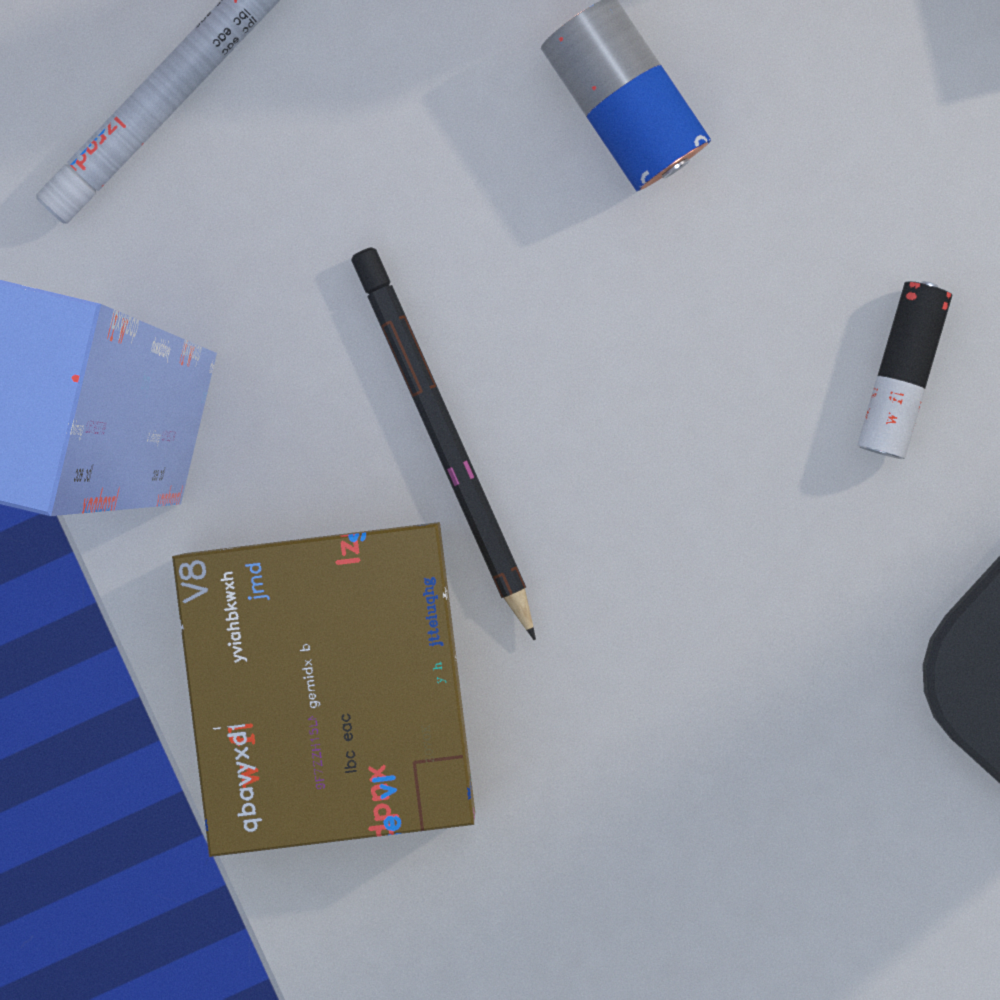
How far into the scene is the battery at pixel column 905, row 369, counting from the camera? Report lengths in metres.
Answer: 0.660 m
What's the z-distance of the pencil at pixel column 443, row 433 from the camera? Report lengths in metres.
Answer: 0.667 m
Where along the depth axis is the box at pixel column 324, row 689, counting from the camera? Report lengths in metres.
Answer: 0.649 m
Estimate how far from the lens the spot at column 293, row 764 is. Report lengths in metres.
Answer: 0.649 m
depth from camera for the spot at column 995, row 205
Report lengths in metres.
Answer: 0.674 m
how far away is the spot at column 300, row 666 from the camera in this shot
Report lengths in metres.
Answer: 0.649 m
distance the battery at pixel column 905, row 369 and the box at pixel column 324, row 689
Report lengths in metres.
Answer: 0.190 m
